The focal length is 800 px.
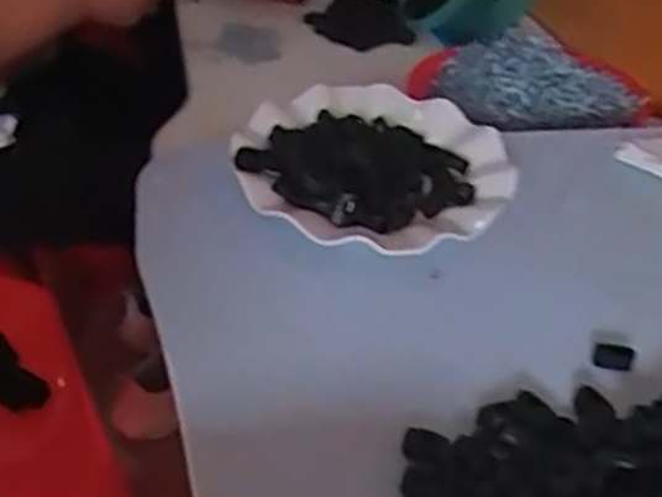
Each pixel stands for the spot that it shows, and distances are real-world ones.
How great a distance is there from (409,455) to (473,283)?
0.434 ft

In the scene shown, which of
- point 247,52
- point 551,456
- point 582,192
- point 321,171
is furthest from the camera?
point 247,52

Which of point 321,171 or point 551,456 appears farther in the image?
point 321,171

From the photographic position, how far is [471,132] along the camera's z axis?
57.1 centimetres

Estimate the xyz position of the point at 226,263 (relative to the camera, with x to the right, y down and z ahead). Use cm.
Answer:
(-7.6, 1.1, 57.9)

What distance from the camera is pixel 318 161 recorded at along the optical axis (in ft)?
1.75

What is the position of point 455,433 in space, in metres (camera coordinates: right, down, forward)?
(0.059, 0.088, 0.376)

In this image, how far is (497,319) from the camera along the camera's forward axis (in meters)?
0.48

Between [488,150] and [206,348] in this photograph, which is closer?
[488,150]

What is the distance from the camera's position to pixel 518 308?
1.529ft

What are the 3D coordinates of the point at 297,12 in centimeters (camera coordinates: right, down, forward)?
(-4.3, -29.8, 102.0)

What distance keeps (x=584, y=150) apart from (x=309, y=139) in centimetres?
19.2

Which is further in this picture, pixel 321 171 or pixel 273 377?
pixel 273 377

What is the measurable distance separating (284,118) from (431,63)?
326 mm

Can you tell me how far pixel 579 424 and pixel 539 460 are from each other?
0.143 ft

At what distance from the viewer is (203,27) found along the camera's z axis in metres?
0.97

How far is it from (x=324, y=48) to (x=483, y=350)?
0.55 m

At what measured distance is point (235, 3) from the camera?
1.07m

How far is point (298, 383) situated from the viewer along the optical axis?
59.4cm

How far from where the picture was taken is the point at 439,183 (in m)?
0.54

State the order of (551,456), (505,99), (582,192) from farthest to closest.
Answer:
(505,99)
(582,192)
(551,456)

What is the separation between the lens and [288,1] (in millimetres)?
1085

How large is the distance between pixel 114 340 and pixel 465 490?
3.573 feet
